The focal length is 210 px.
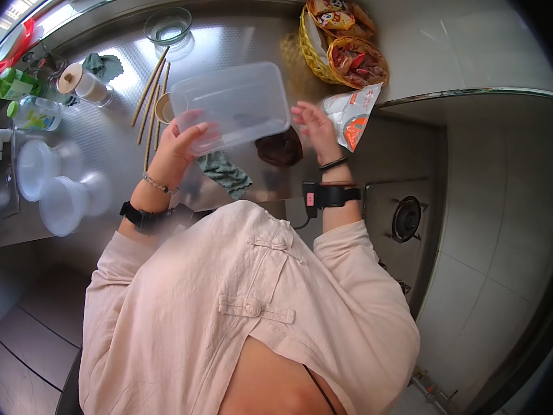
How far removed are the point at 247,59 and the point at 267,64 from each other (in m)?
0.53

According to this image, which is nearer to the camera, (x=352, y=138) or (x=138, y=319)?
(x=138, y=319)

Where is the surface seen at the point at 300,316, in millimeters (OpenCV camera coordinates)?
(25, 104, 184)

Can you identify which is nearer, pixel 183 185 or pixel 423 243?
pixel 183 185

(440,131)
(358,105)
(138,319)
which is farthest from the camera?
(440,131)

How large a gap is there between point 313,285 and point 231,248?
10.3 centimetres

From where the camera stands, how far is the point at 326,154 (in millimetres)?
359

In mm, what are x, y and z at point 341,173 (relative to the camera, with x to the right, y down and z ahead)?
(117, -61, 365)

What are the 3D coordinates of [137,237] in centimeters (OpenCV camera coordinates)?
(-19.8, 4.2, 25.5)

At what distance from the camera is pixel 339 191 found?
0.37 meters

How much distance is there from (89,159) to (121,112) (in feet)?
0.49

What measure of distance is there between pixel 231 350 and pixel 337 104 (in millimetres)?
527

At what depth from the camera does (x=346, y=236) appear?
0.36m

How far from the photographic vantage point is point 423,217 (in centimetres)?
71.5

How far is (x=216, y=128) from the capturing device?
317 millimetres

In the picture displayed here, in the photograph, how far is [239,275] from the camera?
199mm

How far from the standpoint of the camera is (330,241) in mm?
379

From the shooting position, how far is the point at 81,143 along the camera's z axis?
0.35 m

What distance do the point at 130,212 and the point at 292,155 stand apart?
390mm

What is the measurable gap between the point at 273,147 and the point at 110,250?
1.356ft

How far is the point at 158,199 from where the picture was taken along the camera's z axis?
268 millimetres

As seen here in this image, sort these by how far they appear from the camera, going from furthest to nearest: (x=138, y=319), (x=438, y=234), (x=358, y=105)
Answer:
(x=438, y=234), (x=358, y=105), (x=138, y=319)
